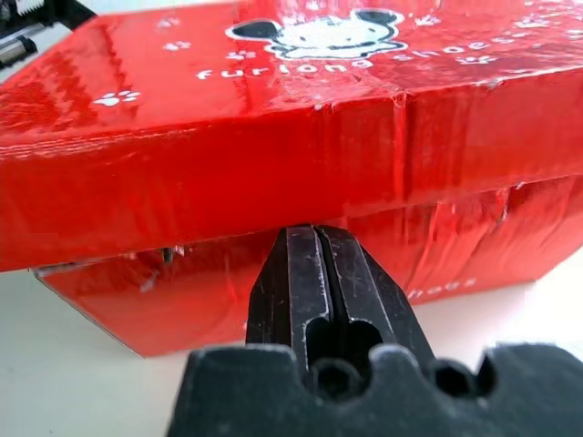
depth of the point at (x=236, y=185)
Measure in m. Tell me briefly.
The point at (x=236, y=185) is at a depth of 0.084 m.
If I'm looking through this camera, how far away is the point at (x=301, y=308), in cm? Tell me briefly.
The depth of the point at (x=301, y=308) is 6.3 cm.
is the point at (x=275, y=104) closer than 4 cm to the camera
nope
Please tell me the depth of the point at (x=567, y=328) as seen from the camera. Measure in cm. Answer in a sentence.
The point at (x=567, y=328) has a depth from the camera of 15.5 cm.
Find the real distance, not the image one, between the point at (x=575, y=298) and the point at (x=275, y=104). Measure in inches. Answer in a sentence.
The vector from the point at (x=575, y=298) to the point at (x=275, y=104) has a length of 6.8 in.
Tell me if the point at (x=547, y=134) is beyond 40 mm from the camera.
yep
